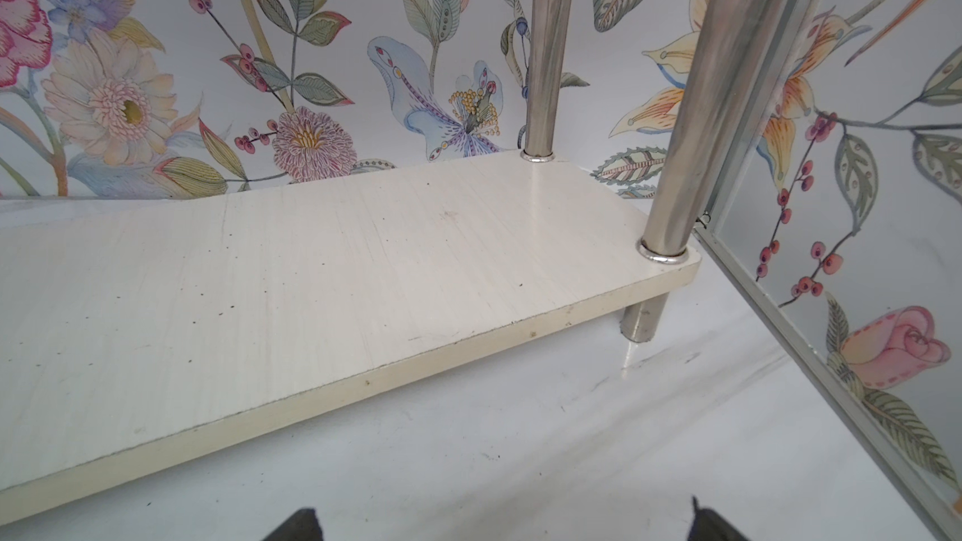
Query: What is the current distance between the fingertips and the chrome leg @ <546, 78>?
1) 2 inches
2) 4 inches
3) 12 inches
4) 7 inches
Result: 3)
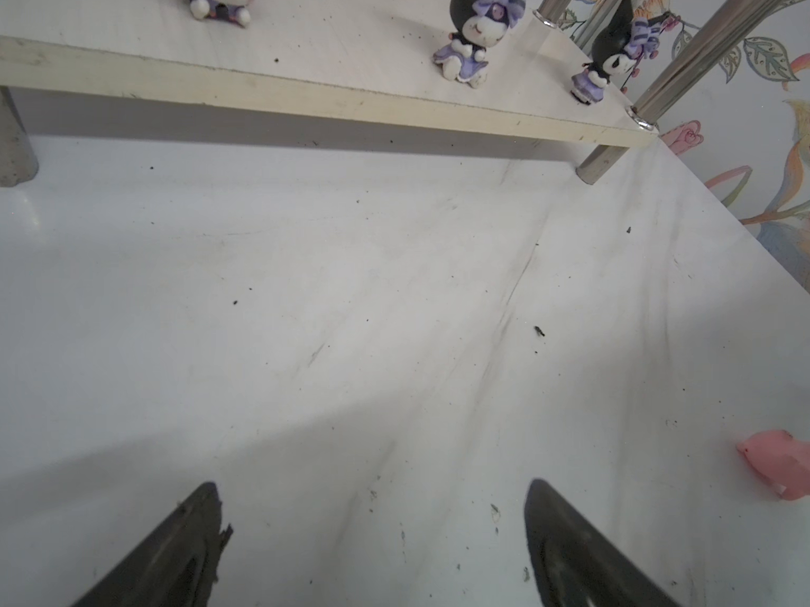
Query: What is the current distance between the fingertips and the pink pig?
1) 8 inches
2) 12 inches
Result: 2)
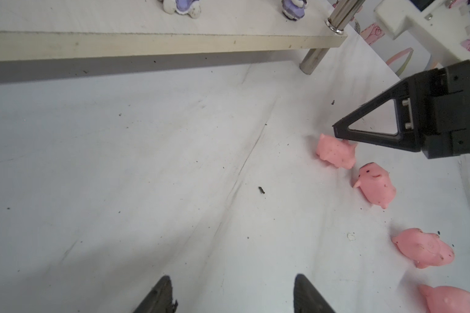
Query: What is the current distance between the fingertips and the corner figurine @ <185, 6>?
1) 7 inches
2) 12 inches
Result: 1)
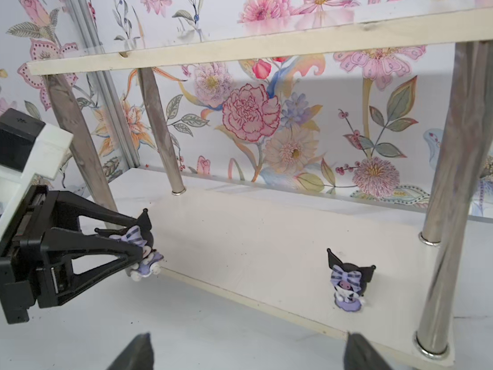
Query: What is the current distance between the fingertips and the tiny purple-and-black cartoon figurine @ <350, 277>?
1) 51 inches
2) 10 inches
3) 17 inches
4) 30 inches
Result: 2)
